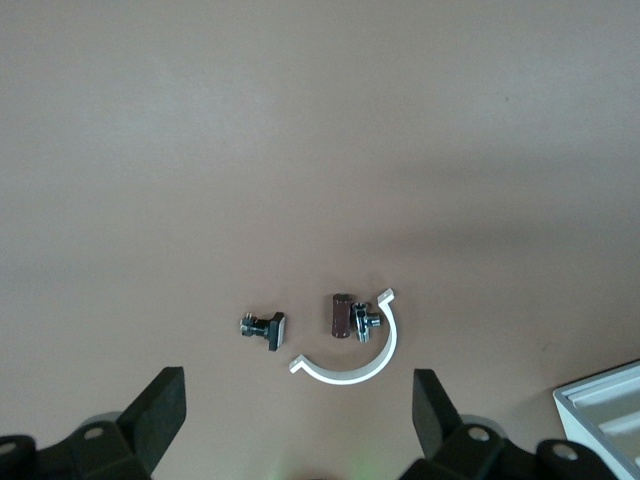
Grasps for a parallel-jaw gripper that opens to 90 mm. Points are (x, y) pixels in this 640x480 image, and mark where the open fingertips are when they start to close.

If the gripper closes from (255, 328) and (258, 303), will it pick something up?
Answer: No

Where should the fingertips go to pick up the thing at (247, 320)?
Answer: [[268, 305], [273, 352]]

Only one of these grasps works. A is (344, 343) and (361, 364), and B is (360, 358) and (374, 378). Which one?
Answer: B

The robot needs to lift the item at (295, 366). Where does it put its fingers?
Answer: [[362, 354], [381, 377]]

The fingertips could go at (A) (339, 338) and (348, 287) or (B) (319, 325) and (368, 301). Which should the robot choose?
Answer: A

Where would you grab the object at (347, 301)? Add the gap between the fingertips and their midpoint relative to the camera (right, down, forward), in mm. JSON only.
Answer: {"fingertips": [[338, 285], [343, 339]], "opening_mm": 89, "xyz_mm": [28, 104, 586]}

